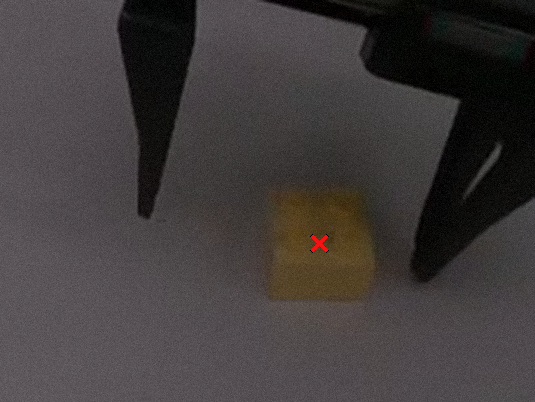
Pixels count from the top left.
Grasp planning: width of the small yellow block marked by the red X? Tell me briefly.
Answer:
3.4 cm
